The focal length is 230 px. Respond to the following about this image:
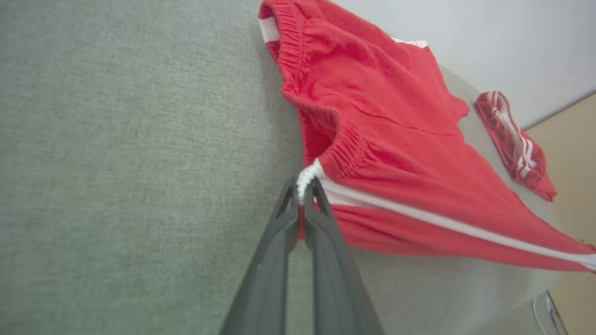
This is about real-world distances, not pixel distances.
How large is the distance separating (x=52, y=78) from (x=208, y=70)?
8.2cm

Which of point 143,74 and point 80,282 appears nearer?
point 80,282

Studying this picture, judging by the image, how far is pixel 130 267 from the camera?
10.0 centimetres

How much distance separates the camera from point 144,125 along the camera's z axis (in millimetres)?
119

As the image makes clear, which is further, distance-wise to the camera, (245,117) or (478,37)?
(478,37)

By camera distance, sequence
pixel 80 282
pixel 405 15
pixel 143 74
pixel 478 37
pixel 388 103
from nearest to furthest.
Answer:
1. pixel 80 282
2. pixel 143 74
3. pixel 388 103
4. pixel 405 15
5. pixel 478 37

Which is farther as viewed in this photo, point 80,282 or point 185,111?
point 185,111

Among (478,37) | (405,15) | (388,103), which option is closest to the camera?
(388,103)

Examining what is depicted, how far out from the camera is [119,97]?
0.118 m

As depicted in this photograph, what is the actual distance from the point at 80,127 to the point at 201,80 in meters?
0.070

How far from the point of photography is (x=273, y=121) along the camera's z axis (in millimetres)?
159

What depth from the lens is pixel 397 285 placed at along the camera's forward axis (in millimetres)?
171

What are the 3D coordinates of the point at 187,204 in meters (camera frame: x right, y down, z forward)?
(-0.059, 0.015, 0.118)

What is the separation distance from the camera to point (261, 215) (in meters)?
0.135

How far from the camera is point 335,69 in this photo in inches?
7.90

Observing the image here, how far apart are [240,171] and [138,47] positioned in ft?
0.326

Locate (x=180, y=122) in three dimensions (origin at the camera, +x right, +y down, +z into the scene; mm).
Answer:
(-68, -31, 129)

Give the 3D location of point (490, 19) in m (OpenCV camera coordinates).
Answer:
(0.528, -0.432, 0.582)

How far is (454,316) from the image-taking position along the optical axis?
7.46 inches

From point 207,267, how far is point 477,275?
261 mm

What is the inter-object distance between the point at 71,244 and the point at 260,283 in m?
0.096

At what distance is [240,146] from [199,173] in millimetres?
30

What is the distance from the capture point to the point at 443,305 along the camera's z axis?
18.7 cm
